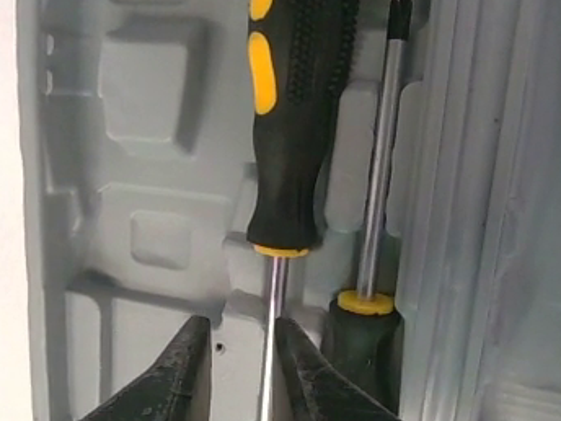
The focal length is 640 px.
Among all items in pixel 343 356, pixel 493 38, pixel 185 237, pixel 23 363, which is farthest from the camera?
pixel 23 363

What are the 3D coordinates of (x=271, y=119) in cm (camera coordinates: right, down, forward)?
(-0.2, -2.1, 15.5)

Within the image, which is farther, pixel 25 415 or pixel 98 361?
pixel 25 415

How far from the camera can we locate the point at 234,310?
176 millimetres

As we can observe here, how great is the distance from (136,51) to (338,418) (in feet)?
0.399

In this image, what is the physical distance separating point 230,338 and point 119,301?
0.133ft

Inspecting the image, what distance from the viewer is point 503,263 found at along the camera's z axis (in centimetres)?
14.7

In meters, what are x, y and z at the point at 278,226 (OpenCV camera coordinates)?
(-0.001, 0.004, 0.159)

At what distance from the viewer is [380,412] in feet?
0.294

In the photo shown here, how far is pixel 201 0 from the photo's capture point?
17.7 cm

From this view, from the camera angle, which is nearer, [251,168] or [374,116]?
[374,116]

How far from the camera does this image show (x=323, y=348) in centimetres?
16.6

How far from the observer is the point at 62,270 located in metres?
0.193

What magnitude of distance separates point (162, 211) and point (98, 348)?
0.048 m

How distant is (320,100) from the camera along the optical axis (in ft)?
0.503

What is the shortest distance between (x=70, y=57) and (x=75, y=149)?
0.027 m

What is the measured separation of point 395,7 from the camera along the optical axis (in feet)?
0.490

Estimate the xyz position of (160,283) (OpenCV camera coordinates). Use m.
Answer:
(-0.037, 0.023, 0.194)

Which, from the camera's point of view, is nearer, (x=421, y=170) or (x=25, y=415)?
(x=421, y=170)

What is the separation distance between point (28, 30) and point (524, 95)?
0.132m

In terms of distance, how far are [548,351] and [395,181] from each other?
0.058 m

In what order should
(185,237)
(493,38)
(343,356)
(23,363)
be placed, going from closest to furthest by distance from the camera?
(493,38) → (343,356) → (185,237) → (23,363)

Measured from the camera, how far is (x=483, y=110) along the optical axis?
0.141 m
